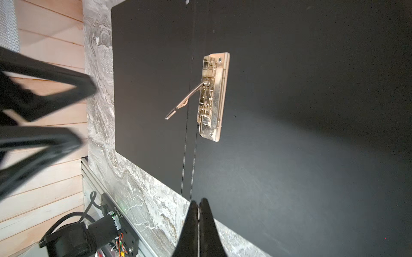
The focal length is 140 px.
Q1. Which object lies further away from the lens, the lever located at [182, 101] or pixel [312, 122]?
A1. the lever located at [182, 101]

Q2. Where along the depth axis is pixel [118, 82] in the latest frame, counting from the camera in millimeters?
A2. 324 mm

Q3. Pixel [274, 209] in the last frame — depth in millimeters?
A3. 152 mm

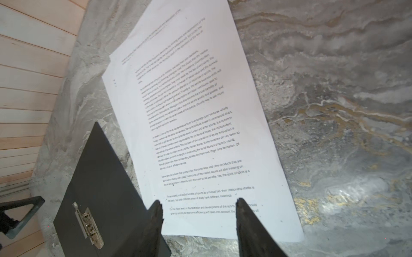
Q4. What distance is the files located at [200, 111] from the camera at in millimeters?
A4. 202 mm

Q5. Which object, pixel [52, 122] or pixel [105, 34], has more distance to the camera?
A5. pixel [52, 122]

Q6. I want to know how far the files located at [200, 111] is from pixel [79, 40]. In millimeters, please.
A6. 381 mm

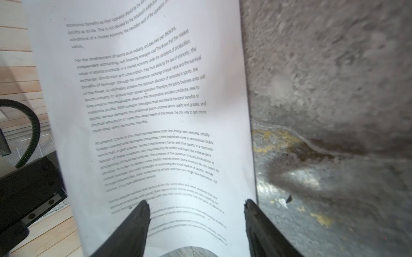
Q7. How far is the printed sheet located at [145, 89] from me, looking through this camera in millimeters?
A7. 144 mm

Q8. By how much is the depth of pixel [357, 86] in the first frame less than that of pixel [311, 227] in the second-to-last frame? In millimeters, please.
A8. 40 mm

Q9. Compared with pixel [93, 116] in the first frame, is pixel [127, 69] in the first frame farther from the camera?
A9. no

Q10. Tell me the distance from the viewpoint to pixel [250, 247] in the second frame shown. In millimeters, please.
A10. 71 mm

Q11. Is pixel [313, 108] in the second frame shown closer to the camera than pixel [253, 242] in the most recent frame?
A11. no

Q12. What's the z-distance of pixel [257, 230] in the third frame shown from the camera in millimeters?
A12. 77 mm

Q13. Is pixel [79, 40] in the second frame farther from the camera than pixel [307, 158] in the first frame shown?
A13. yes

